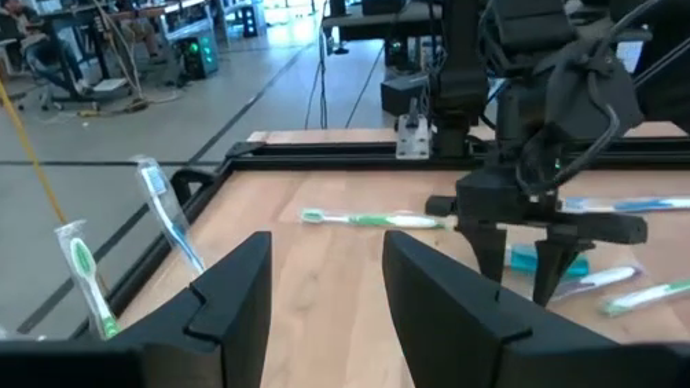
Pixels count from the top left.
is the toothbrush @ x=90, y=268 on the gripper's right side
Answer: no
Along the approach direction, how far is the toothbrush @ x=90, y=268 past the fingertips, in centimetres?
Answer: 19.9cm from the fingertips.
